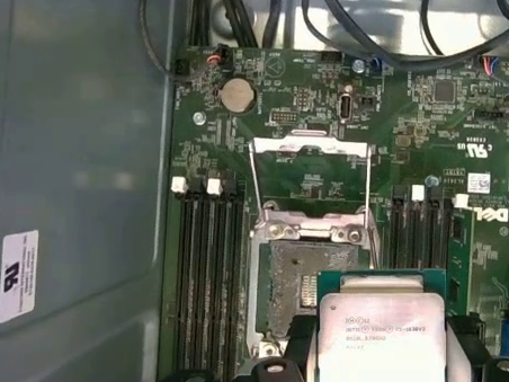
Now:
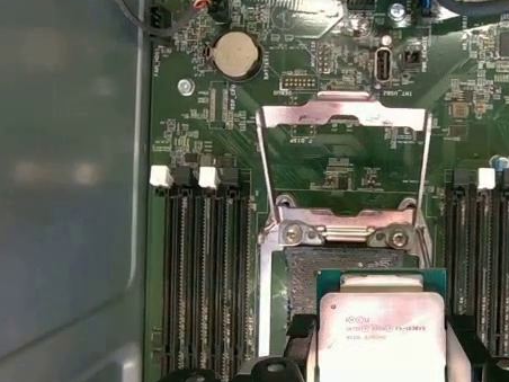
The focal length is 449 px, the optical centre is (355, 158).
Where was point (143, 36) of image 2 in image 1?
[169, 81]
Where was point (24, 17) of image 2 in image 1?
[97, 78]
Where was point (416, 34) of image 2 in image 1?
[372, 83]
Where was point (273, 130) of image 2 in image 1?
[262, 154]
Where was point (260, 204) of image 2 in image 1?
[252, 208]
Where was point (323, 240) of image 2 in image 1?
[298, 236]
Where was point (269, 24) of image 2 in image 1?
[263, 72]
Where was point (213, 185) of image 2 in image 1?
[217, 192]
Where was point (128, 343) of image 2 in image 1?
[150, 308]
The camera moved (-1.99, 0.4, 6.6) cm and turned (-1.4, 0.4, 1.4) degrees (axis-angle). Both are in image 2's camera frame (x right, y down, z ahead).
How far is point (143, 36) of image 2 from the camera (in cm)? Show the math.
In image 1: (169, 81)
Lens distortion: small
Corrected for the turn = (169, 81) rotated by (1.4, -0.4, -1.4) degrees = (163, 74)
Disparity in y = 74 - 36 = 38 px
Pixels from centre = 74 - 158 = -84 px
Depth = (focal length × move down - pixels from centre × move ahead) / disparity = (449 × 0.4 - (-84) × 6.6) / 38 = (179.6 - (-554.4)) / 38 = 734 / 38 = 19.3 cm
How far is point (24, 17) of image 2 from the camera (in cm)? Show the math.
In image 1: (97, 78)
Lens distortion: too large to triangulate
Depth ≈ 12.8 cm
